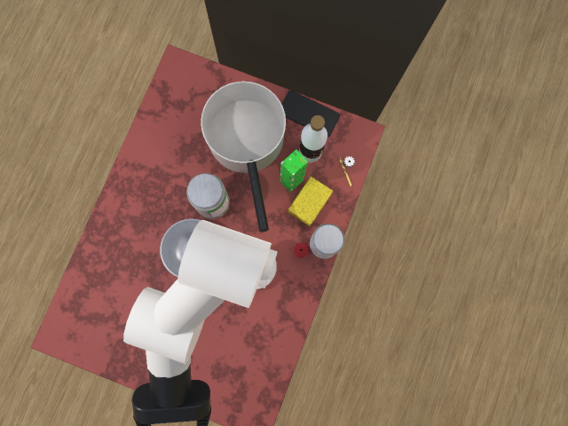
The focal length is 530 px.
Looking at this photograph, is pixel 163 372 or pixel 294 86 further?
pixel 294 86

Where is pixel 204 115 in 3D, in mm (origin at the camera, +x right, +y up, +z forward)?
(-190, 232, 1270)

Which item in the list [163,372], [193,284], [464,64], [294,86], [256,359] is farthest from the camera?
[464,64]

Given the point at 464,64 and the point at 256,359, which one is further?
the point at 464,64

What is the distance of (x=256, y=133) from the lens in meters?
1.36

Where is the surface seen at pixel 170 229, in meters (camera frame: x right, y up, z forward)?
(-0.271, -0.039, 1.270)

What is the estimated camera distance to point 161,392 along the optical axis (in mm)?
792

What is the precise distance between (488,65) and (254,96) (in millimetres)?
1371

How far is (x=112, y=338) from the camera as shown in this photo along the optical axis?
4.198 ft

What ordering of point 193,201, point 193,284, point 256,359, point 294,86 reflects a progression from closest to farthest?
point 193,284, point 193,201, point 256,359, point 294,86

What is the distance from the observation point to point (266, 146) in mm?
1357

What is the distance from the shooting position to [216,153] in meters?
1.25

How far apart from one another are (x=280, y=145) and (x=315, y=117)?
171 millimetres

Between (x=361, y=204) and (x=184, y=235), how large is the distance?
1.03m

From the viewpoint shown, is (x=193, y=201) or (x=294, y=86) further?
(x=294, y=86)

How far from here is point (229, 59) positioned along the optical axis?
193.8 cm

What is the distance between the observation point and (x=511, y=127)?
222.8 centimetres

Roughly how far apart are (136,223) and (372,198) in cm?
112.0

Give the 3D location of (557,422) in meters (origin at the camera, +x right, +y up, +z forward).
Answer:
(1.055, -0.805, 2.046)

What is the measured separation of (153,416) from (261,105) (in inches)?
32.58

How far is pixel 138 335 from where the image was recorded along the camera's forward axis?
0.74 meters

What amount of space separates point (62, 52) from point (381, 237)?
154.1 centimetres

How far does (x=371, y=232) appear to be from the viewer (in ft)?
7.05
